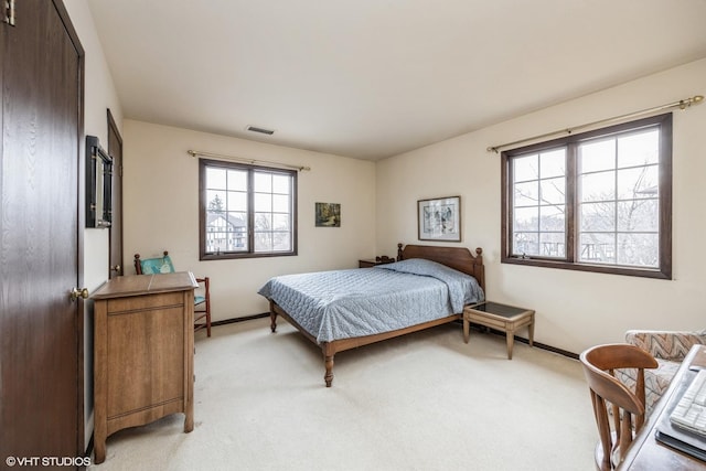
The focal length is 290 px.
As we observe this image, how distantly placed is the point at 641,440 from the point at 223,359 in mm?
3063

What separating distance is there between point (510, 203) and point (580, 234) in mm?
791

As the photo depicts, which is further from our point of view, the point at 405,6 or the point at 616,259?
the point at 616,259

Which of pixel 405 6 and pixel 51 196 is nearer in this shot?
pixel 51 196

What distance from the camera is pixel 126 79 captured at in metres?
2.56

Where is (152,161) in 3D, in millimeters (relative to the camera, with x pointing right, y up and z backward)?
(-2460, 908, -3555)

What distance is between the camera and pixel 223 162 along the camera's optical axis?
402 centimetres

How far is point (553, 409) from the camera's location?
208cm

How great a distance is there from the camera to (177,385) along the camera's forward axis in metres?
1.84

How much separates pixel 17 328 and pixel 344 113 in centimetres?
305

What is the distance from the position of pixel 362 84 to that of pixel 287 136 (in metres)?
1.70

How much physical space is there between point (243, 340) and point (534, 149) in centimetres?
401

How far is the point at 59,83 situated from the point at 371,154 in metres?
4.21

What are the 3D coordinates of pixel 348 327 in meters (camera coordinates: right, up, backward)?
(-0.04, -0.82, -2.58)

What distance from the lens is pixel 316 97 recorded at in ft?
9.46

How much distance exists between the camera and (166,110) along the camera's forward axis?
3199mm

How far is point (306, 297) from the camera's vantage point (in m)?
2.81

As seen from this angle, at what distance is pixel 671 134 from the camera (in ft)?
7.80

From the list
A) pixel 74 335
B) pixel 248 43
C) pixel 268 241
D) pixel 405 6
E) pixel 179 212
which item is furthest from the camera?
pixel 268 241

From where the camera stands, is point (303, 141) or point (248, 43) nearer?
point (248, 43)

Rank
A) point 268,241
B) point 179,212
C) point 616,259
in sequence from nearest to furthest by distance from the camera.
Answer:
point 616,259 → point 179,212 → point 268,241

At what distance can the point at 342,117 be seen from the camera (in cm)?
339

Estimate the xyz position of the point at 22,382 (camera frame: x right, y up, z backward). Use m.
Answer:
(-1.03, -0.46, -0.91)
